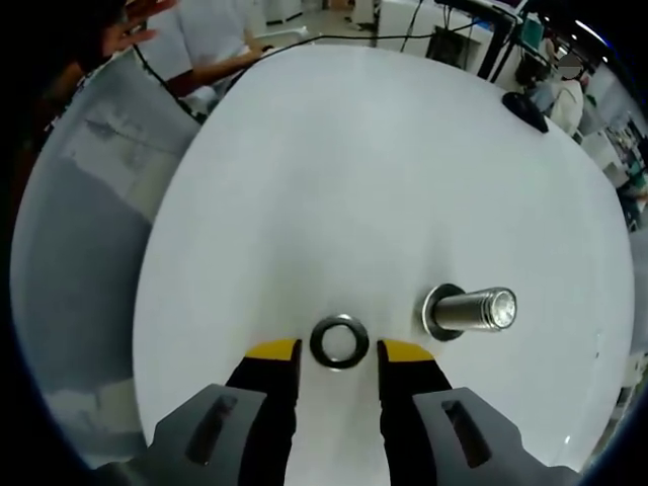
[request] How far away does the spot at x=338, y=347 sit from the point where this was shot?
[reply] 11.9 cm.
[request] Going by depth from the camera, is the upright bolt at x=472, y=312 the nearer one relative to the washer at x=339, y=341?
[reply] Yep.
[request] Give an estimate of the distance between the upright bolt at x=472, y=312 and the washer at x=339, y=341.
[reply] 7.7 cm.
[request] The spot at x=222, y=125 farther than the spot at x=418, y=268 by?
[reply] 5.2 cm.
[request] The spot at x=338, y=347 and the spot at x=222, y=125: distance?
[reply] 23.7 cm.
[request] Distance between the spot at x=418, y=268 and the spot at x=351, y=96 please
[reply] 18.6 cm.
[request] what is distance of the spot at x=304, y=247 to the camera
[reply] 13.9 cm.
